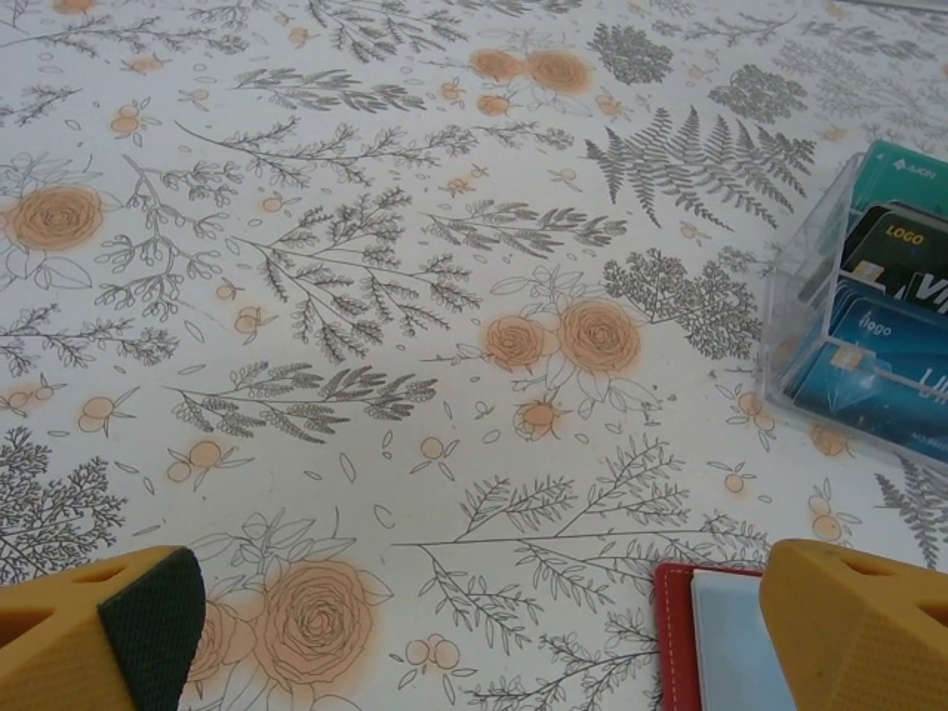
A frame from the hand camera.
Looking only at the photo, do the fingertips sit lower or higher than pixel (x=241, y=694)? higher
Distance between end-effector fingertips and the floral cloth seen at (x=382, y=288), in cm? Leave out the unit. 20.0
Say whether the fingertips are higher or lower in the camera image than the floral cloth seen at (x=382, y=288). lower
